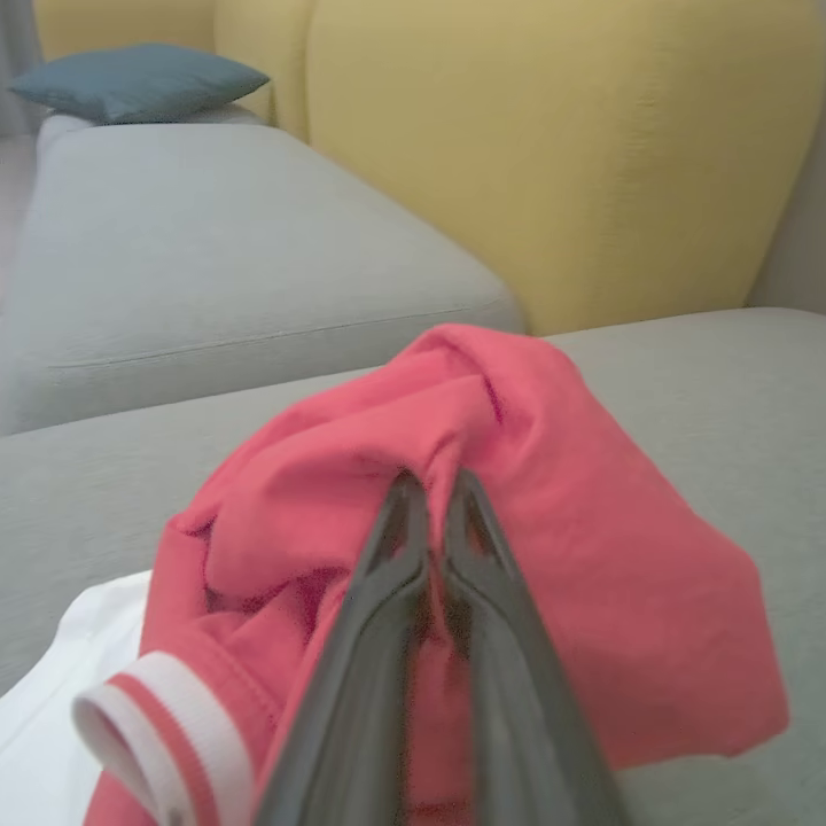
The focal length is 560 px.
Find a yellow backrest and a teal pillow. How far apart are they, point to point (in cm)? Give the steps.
Yellow backrest: at (578, 127), depth ≈ 59.9 cm
Teal pillow: at (150, 82), depth ≈ 132.4 cm
Gap across the image ≈ 99.3 cm
Depth gap = 132.4 - 59.9 = 72.5 cm
Straight-line distance = √(gap across the image² + depth gap²) = √(99.3² + 72.5²) = 123.0 cm
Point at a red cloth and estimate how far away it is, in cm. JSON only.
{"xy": [680, 715], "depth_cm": 10.9}
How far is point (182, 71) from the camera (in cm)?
138.8
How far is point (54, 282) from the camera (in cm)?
57.1
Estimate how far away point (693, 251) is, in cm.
65.6
